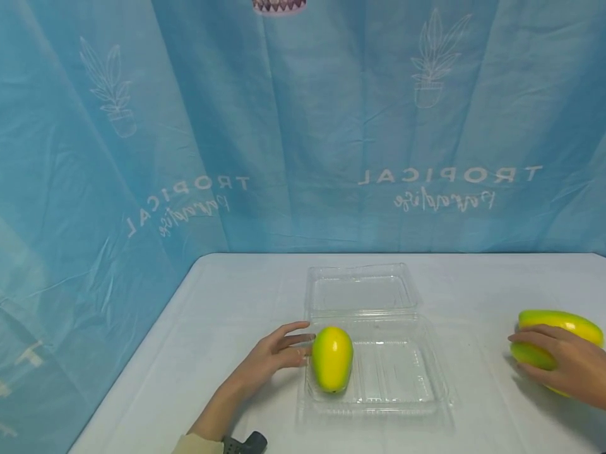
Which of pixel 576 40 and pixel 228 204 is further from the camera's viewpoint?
pixel 228 204

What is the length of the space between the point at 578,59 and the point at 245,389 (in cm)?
80.3

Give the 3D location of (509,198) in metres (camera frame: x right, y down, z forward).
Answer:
(0.453, -0.069, 0.668)

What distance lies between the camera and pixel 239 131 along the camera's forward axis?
2.113 ft

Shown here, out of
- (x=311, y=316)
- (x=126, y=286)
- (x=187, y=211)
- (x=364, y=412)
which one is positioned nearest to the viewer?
(x=364, y=412)

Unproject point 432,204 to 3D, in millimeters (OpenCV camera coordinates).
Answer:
(305, -60, 719)

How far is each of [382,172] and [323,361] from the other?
1.476 ft

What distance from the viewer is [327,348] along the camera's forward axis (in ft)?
1.65

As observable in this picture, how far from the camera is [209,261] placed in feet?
2.76

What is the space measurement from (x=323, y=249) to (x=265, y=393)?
1.441 feet

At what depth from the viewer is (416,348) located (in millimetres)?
545

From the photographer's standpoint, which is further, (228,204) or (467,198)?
(228,204)

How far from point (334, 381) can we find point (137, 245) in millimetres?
452

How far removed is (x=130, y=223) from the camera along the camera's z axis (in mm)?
579

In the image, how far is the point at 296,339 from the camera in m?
0.54

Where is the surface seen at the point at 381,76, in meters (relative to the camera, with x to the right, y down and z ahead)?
(0.148, -0.314, 0.570)

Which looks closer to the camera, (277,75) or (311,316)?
(277,75)

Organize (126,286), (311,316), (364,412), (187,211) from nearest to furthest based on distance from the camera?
(364,412) < (126,286) < (311,316) < (187,211)

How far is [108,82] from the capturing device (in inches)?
20.54

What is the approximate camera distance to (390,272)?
0.72 meters

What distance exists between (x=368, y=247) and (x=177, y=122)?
0.57m

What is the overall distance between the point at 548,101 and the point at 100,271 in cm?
84.3

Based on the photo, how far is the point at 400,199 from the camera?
0.72m
